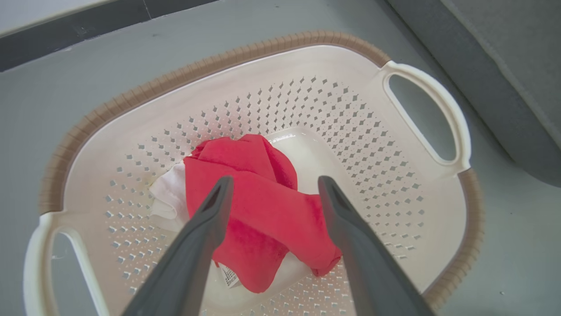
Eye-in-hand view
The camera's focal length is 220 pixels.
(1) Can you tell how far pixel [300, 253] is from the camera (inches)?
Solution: 7.0
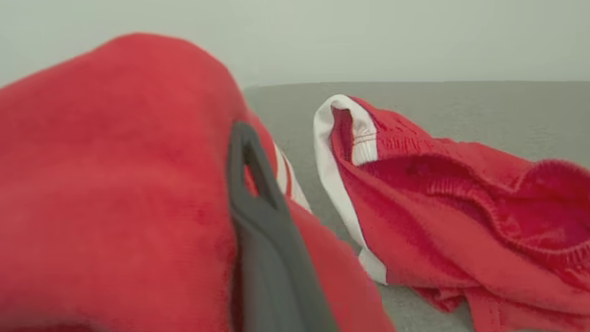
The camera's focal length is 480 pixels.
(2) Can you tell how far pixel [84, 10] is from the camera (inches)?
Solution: 21.3
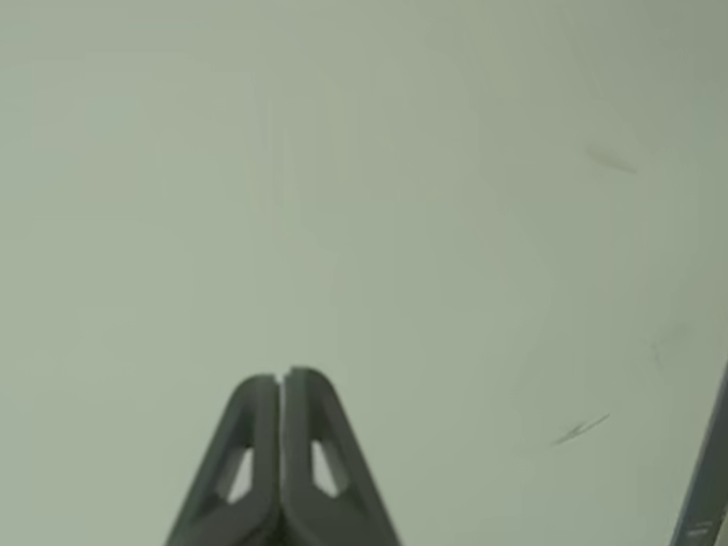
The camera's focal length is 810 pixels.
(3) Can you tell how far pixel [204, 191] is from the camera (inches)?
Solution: 21.3
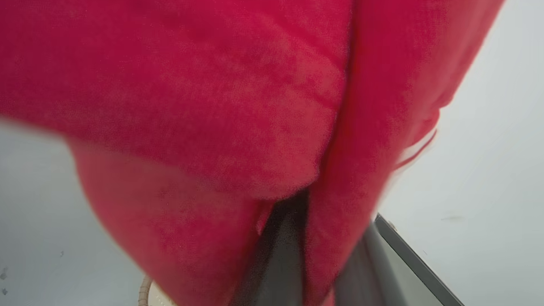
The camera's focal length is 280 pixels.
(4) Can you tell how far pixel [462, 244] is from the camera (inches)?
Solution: 18.5
